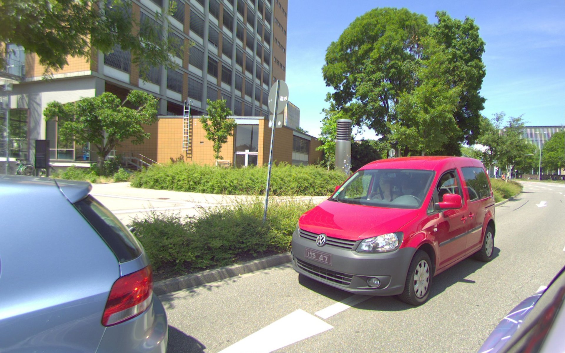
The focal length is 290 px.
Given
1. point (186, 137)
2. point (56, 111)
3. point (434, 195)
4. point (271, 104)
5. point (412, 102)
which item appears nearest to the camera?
point (434, 195)

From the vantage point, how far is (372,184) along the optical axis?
18.1 ft

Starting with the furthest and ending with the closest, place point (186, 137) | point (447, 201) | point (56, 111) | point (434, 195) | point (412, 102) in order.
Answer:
point (186, 137)
point (56, 111)
point (412, 102)
point (434, 195)
point (447, 201)

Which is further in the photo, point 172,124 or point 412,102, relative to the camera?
point 172,124

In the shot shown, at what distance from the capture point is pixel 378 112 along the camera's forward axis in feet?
105

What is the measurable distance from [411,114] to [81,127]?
796 inches

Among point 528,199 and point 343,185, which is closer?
point 343,185

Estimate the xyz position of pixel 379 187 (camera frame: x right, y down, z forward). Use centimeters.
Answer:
(185, 26, 538)

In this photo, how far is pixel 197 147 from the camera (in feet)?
77.8

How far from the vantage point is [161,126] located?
24.6 metres

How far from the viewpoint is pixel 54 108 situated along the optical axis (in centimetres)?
1888

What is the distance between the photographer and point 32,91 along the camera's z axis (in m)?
24.4

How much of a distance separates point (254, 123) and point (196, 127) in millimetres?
4949

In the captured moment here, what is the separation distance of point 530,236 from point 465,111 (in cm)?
2605

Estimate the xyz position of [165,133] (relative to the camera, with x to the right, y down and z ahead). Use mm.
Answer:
(-9467, -3189, 24457)

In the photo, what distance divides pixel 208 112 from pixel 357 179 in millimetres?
13484

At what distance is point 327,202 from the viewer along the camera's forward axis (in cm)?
440

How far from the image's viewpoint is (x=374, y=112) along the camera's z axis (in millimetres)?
31937

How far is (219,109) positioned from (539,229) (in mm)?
14602

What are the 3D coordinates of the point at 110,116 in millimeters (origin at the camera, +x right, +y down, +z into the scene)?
(-10974, -3585, 19074)

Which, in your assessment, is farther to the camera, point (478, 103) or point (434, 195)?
point (478, 103)

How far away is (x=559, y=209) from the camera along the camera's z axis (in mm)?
13276

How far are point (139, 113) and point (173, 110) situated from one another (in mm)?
12036
